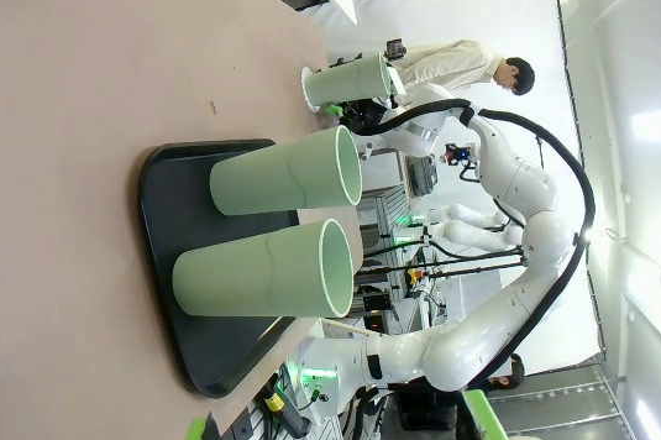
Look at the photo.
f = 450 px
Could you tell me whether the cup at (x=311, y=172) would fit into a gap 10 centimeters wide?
Yep
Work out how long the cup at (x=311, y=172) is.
16.8 centimeters
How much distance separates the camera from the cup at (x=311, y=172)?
42.3 centimeters
